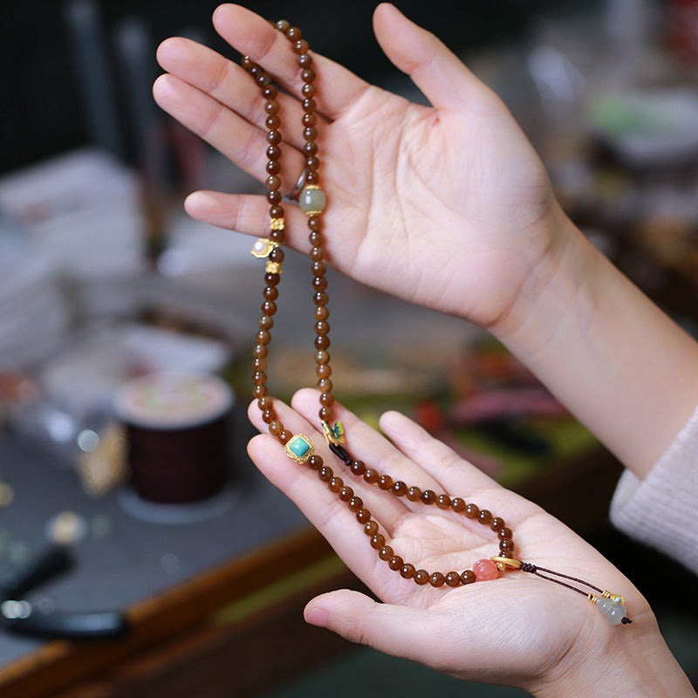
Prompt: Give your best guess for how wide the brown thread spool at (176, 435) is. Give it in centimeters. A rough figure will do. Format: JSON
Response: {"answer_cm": 7}

